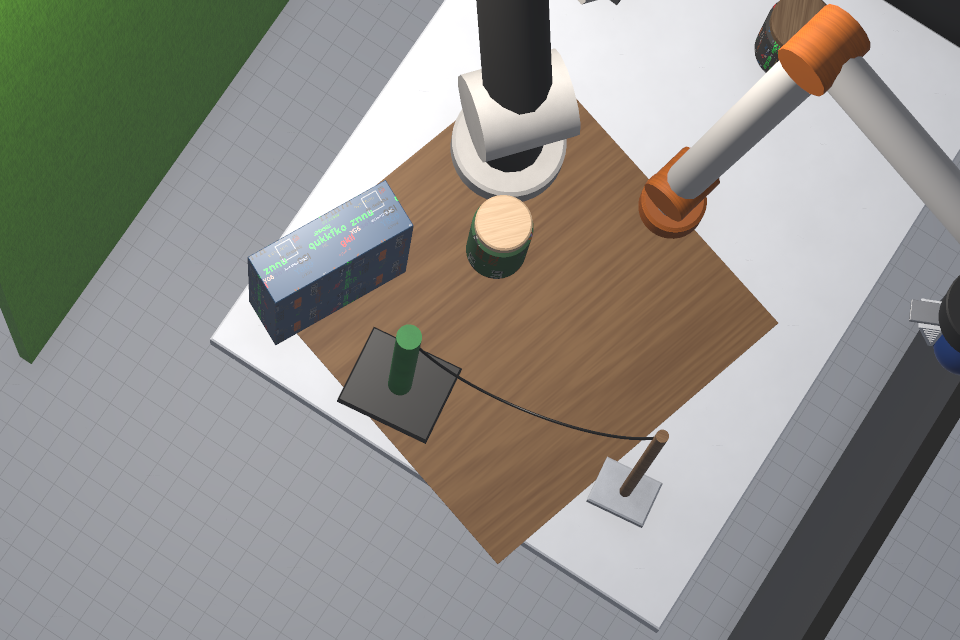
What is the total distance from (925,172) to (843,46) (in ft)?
0.44

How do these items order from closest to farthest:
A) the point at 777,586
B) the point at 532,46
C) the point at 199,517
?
1. the point at 532,46
2. the point at 777,586
3. the point at 199,517

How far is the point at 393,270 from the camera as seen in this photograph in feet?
10.12

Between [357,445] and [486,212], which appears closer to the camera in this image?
[486,212]

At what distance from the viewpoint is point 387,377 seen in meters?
3.08

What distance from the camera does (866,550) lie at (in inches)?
116.16

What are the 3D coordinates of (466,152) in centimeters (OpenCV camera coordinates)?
(-1.5, -18.5, 312.9)

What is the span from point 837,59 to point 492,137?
575mm

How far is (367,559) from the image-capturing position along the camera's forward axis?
154.65 inches

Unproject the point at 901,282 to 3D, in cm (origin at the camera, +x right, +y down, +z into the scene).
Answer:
(60.5, -5.4, 407.6)

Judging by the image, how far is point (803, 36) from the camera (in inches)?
97.90

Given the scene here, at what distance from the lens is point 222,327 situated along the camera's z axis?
10.174ft

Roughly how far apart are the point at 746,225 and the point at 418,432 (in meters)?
0.44

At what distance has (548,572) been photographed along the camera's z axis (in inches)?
155.17

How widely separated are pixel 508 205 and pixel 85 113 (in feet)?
2.10

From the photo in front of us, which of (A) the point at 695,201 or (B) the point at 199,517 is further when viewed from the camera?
(B) the point at 199,517

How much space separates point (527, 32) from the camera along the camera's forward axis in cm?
286.4

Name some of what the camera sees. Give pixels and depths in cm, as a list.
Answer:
- jar (499,237): 302.1 cm
